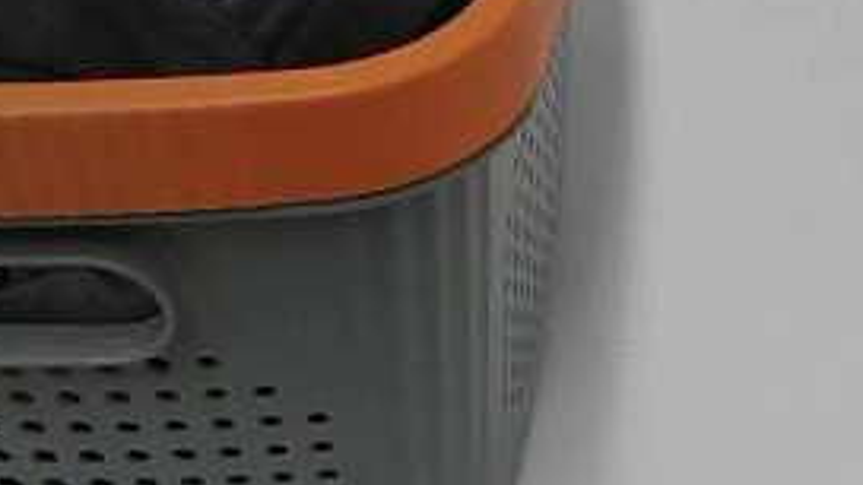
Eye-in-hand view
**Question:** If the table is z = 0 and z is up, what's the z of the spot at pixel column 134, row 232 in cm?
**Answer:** around 15.9 cm

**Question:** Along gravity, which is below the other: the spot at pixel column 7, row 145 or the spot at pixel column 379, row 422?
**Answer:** the spot at pixel column 379, row 422

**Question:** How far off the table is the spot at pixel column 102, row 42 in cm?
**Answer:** around 10.9 cm

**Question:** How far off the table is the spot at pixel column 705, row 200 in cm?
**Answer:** around 0.0 cm

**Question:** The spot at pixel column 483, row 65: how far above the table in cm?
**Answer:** around 18.7 cm

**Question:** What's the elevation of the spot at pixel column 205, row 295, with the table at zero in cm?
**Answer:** around 14.0 cm

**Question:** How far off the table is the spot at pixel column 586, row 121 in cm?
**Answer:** around 0.0 cm

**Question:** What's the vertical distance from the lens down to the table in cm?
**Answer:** around 36.0 cm

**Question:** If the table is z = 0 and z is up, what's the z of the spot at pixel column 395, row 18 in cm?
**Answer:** around 12.1 cm

